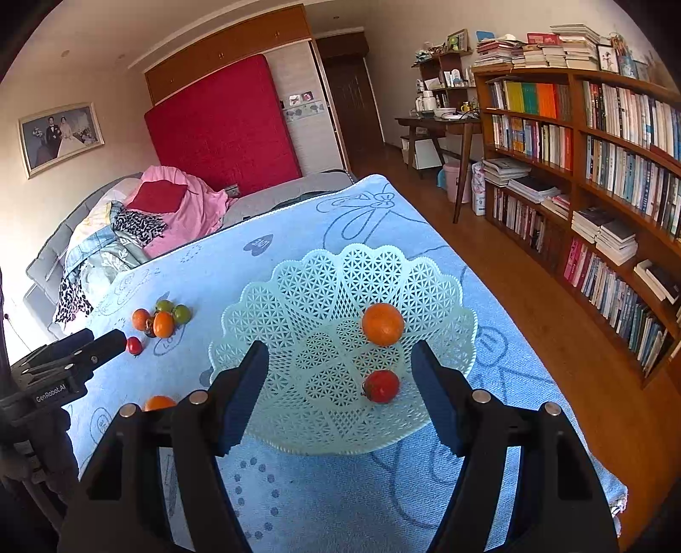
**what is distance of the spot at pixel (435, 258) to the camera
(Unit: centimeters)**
32.5 cm

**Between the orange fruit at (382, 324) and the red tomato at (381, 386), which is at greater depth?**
The orange fruit

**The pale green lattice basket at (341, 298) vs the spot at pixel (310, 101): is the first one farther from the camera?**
No

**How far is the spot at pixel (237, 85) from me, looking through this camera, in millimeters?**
2313 mm

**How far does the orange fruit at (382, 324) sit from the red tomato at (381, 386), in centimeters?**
5.9 cm

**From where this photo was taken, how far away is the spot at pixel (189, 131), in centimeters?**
255.2 cm

